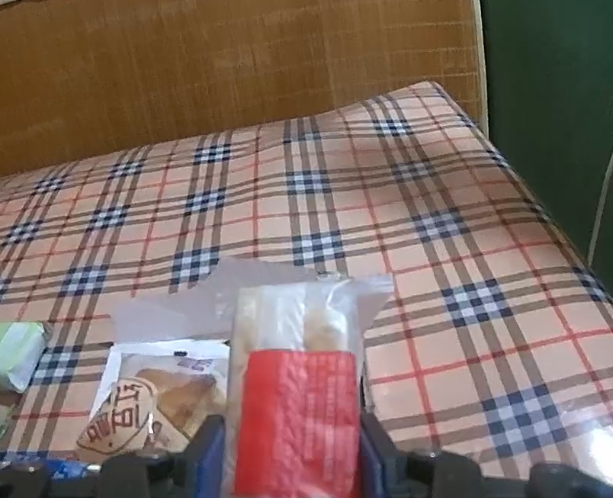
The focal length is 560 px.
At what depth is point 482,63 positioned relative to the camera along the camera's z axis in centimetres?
93.5

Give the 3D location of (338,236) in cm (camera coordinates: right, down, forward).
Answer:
(2.6, -1.0, 47.8)

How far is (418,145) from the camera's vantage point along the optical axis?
603mm

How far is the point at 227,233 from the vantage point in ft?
1.650

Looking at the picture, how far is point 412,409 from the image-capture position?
1.046ft

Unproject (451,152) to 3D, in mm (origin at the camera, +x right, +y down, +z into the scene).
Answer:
(148, -99, 577)

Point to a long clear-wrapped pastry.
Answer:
(297, 364)

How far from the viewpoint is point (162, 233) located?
0.521 metres

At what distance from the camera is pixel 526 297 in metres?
0.380

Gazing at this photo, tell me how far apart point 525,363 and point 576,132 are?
0.501 m

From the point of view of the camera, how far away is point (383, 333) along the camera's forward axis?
0.375 m

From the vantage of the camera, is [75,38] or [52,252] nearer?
[52,252]

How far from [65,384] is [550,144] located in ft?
2.327

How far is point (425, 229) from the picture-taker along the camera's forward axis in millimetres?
469

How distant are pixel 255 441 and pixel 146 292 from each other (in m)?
0.353

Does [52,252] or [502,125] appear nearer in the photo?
[52,252]

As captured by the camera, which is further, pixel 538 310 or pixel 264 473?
pixel 538 310

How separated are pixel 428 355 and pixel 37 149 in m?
0.734
